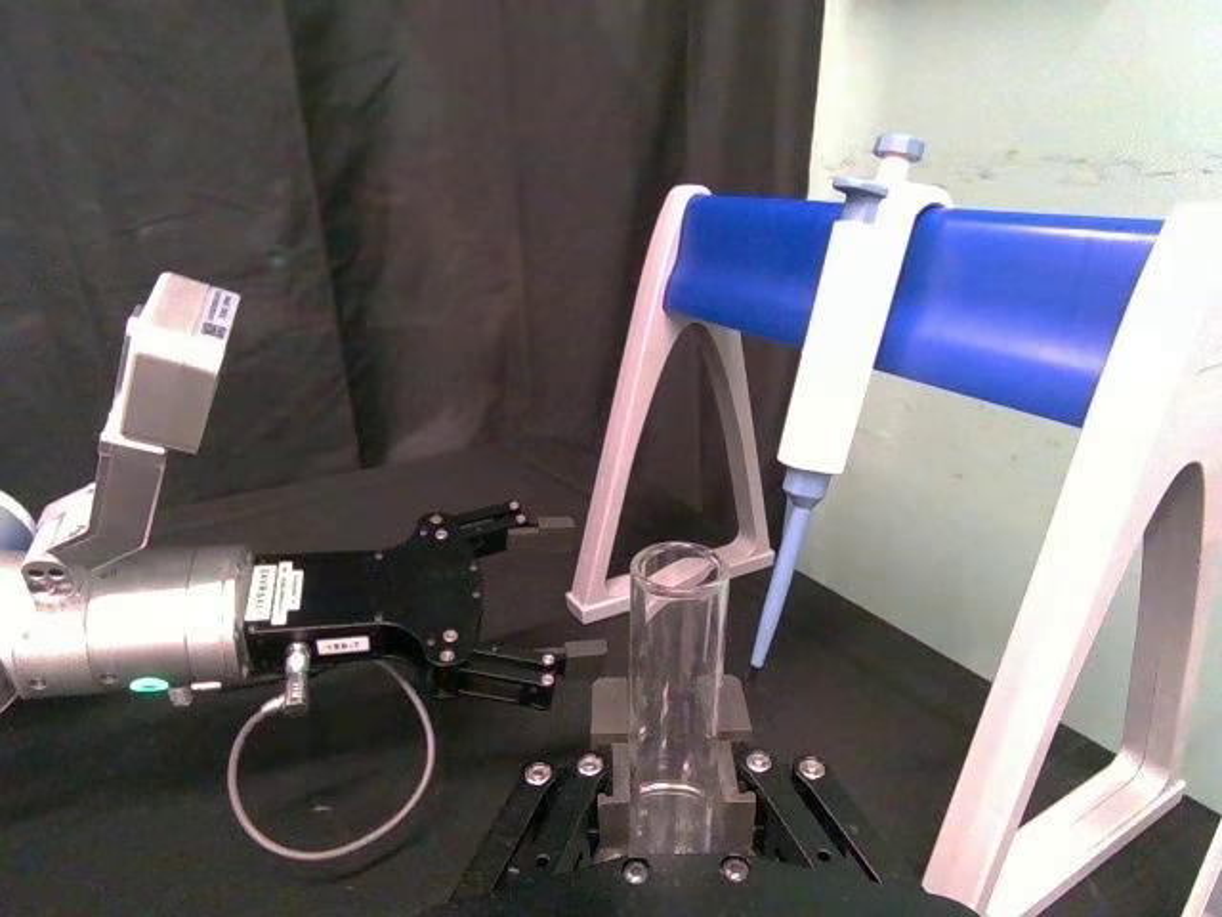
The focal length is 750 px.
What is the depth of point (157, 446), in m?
0.234
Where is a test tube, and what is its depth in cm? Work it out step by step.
Pixel: (669, 801)
Edge pixels: (628, 698), (718, 700)
Apparent span = √((718 - 628)² + (700 - 698)²) = 90 px
True span ≈ 1.7 cm
Depth = focal length · true span / apparent span = 750 · 1.7 / 90 = 14.2 cm
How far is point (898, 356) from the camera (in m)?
0.310
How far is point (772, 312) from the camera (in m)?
0.380
